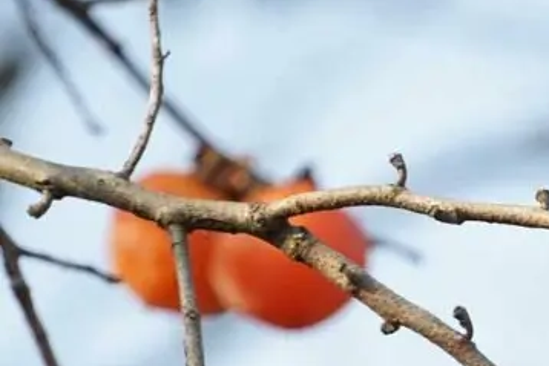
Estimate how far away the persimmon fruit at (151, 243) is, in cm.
271.9
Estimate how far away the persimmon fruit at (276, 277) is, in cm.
268.2
